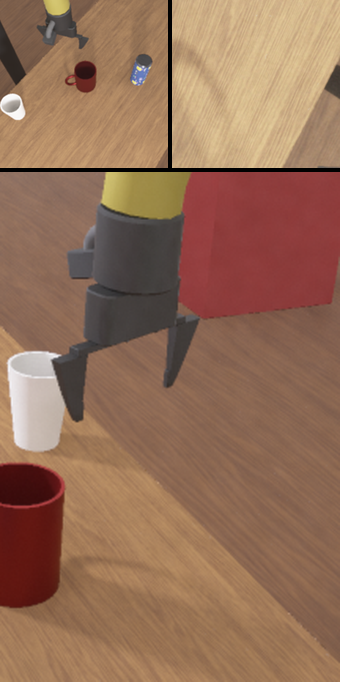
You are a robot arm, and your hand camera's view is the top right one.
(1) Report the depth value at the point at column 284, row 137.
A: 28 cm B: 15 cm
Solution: A
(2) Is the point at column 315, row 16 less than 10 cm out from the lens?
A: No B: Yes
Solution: A
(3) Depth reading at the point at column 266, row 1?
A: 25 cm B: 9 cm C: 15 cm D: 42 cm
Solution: A
